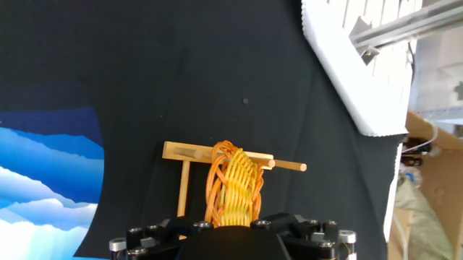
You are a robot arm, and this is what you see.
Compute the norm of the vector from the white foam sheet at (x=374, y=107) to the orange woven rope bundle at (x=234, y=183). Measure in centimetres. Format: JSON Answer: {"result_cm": 33.8}
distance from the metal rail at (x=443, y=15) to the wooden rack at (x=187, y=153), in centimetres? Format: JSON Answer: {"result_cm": 36.9}
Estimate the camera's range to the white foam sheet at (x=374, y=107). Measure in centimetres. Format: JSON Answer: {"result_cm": 50.9}
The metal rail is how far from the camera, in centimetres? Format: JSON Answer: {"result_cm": 41.6}
